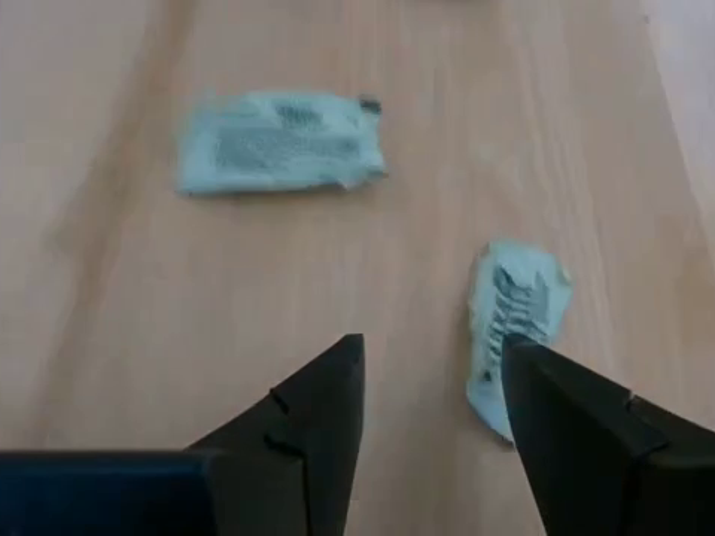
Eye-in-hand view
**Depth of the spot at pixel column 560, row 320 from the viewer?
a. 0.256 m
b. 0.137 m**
b

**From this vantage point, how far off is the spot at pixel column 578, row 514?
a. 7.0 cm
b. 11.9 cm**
a

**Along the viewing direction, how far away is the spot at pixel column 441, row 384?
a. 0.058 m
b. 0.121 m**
b

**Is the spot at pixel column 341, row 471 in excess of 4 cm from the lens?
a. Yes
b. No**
a

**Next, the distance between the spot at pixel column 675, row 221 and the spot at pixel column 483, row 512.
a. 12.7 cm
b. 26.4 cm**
a

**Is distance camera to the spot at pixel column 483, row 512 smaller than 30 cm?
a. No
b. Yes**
b

